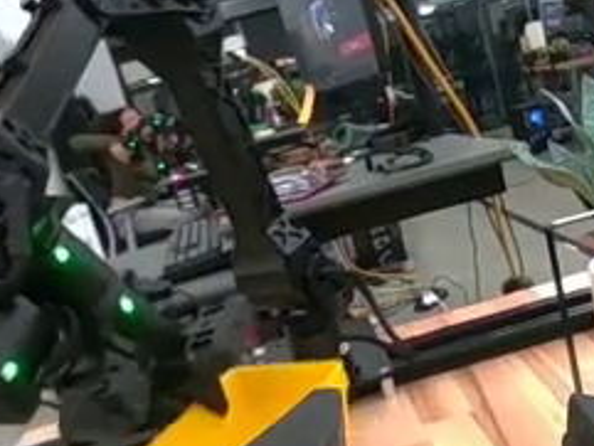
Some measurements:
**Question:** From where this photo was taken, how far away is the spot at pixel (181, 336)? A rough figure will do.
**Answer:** 588 mm.

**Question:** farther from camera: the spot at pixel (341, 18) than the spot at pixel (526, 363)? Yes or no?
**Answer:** Yes.

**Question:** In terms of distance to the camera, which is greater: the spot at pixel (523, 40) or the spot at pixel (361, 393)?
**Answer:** The spot at pixel (523, 40).

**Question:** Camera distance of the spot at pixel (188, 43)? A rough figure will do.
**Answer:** 690 mm.

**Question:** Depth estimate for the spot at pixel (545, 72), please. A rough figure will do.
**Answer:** 4302 mm.

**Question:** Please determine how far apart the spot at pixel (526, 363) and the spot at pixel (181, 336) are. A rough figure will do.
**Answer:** 330 mm.

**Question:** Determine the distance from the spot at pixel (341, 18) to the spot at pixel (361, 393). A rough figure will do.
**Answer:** 676 mm.

